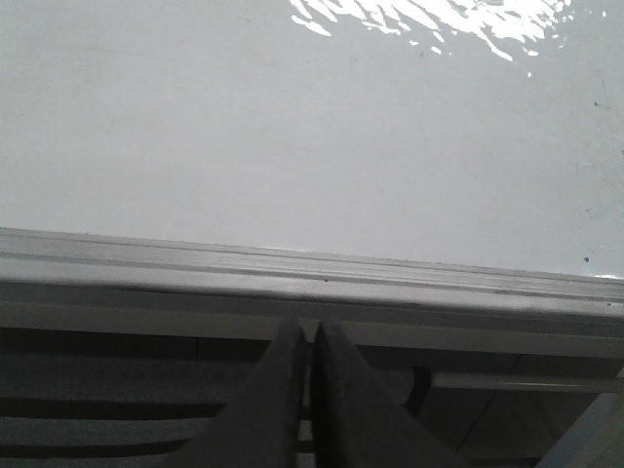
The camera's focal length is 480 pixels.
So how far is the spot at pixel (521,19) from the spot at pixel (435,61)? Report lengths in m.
It comes to 0.048 metres.
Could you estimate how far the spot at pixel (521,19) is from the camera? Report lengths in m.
Depth: 0.227 metres.
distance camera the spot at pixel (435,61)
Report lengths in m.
Somewhere near 0.218 metres.
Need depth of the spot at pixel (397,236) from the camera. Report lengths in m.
I'd estimate 0.212 metres.
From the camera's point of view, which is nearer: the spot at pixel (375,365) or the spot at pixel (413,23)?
Closer: the spot at pixel (413,23)
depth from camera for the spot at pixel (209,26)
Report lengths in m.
About 0.200 metres.
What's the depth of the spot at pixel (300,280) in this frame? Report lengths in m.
Depth: 0.199 metres.
